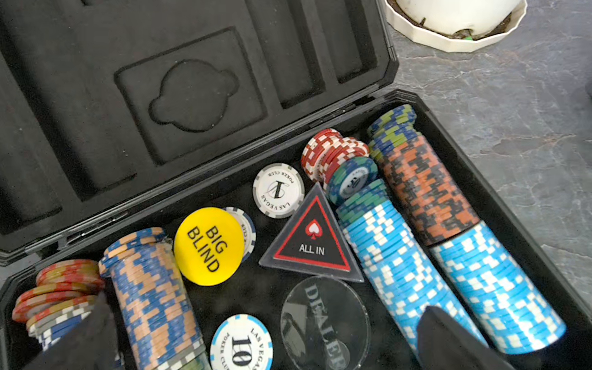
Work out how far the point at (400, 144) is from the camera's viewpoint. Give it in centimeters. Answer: 23.8 centimeters.
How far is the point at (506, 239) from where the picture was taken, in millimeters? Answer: 241 millimeters.
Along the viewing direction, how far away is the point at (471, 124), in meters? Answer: 0.320 meters.
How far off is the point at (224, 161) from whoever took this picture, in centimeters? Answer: 22.4 centimeters.
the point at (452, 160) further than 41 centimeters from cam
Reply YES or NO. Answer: NO.
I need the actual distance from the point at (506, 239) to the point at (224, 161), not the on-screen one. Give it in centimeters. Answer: 20.5 centimeters.
